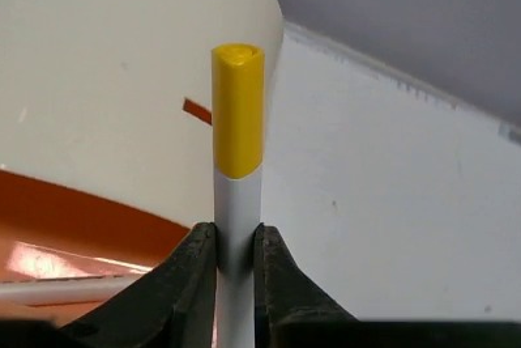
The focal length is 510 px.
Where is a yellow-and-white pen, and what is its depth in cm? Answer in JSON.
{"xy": [236, 63], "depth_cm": 10.8}
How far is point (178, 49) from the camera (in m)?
0.249
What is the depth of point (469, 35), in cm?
55.1
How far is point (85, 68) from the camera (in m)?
0.225
